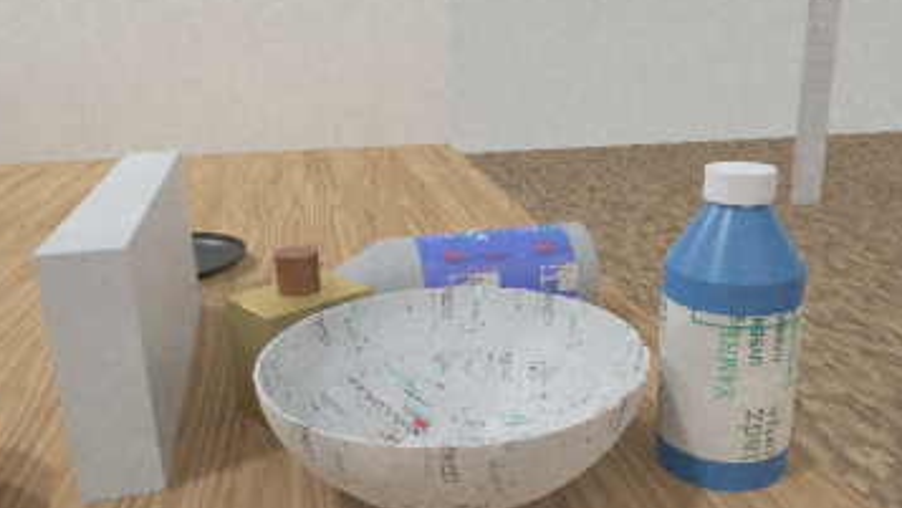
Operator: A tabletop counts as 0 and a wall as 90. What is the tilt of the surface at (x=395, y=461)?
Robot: About 81°
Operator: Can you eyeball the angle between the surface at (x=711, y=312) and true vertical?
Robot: About 1°
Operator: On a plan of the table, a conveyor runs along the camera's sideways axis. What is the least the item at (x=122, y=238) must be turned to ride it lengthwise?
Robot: About 77°
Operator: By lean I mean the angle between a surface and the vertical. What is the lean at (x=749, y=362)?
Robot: About 0°
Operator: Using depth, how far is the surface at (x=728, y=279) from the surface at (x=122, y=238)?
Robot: About 25.4 cm
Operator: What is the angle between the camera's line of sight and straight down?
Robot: About 74°
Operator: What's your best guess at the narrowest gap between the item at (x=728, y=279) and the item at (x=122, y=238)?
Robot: About 22.5 cm
